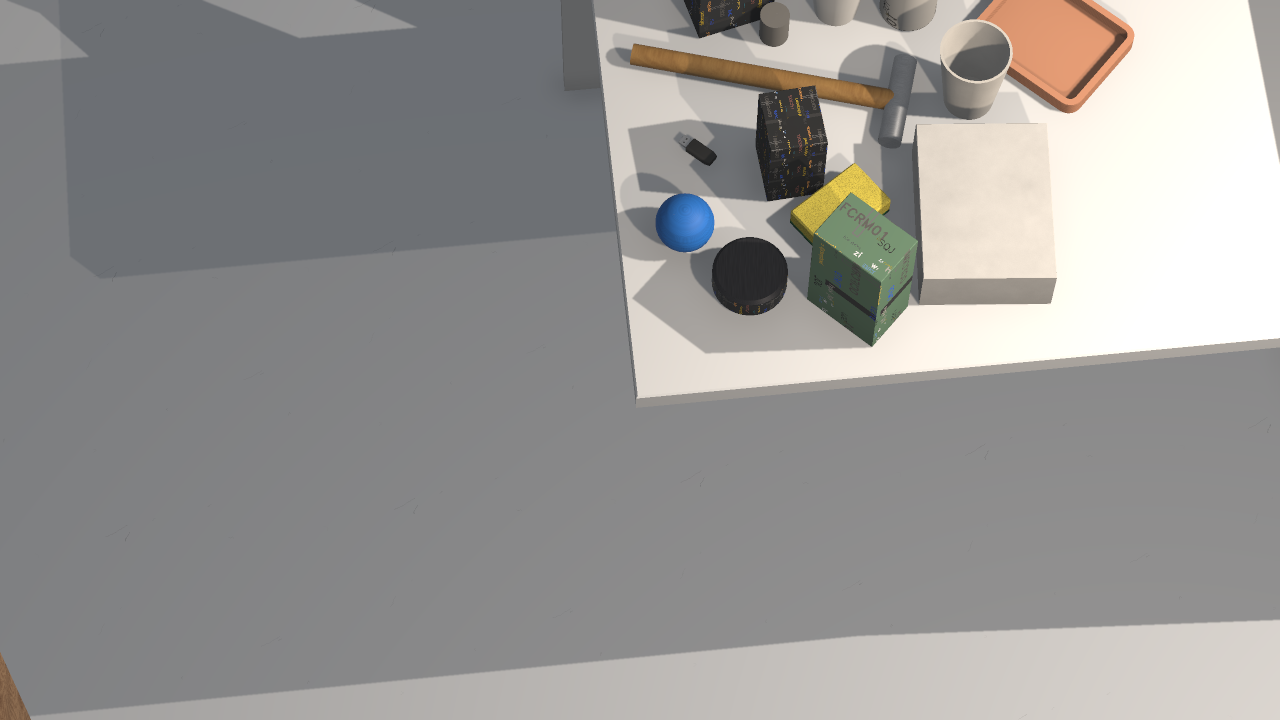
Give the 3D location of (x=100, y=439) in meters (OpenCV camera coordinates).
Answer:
(-0.745, 0.110, 5.149)

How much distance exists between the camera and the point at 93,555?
5.079 m

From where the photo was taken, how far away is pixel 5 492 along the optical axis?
16.787ft

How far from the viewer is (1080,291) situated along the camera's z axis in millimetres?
4202

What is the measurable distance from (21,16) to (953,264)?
1.833 m

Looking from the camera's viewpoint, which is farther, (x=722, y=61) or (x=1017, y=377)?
(x=1017, y=377)

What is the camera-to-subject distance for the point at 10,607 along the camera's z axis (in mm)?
5048

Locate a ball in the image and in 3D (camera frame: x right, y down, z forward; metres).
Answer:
[684, 222], at (0.050, -0.154, 4.166)

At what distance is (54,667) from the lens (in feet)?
16.447

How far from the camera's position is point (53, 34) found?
5.411 m

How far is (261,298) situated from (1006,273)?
1449mm

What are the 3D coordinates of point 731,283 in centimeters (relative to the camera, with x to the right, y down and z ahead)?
(10.2, -8.5, 416.6)

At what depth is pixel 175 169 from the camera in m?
5.321

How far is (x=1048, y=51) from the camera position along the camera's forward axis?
432.4cm

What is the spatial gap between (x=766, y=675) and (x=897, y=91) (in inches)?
41.10

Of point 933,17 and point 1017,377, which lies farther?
point 1017,377

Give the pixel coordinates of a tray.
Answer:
[1061,46]

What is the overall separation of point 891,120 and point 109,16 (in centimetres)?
158.8
